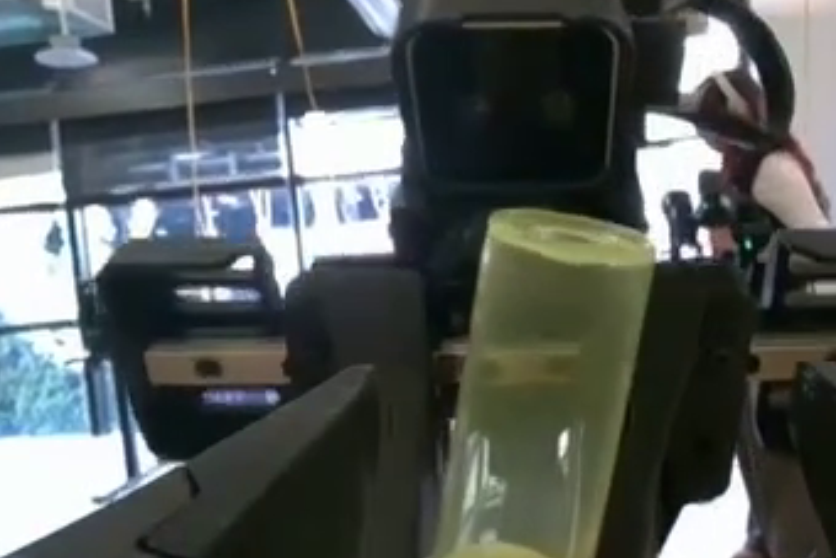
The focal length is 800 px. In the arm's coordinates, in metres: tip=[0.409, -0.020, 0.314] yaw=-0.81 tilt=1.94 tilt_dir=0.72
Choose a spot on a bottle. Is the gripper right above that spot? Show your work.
Bottle: pixel (564, 264)
Spot straight below the gripper: (583, 403)
Offset right in the image ≈ -0.002 m
Offset up in the image ≈ -0.009 m (measured parallel to the ground, though from here the point appears above the landing spot)
Image right, in the arm's axes = (cos(yaw), sin(yaw)) = (cos(-0.81), sin(-0.81)) = (0.689, -0.724)
Image up, in the arm's axes = (-sin(yaw), cos(yaw)) = (0.724, 0.689)
Move = offset right * image right + offset up * image up = -0.002 * (0.689, -0.724) + (-0.009) * (0.724, 0.689) = (-0.008, -0.005) m
Target = tip + move = (0.409, -0.020) + (-0.008, -0.005) = (0.401, -0.025) m
Distance to move = sqrt((-0.008)^2 + (-0.005)^2) = 0.009 m
Lined up (within 0.02 m)? 0.009 < 0.02, so yes
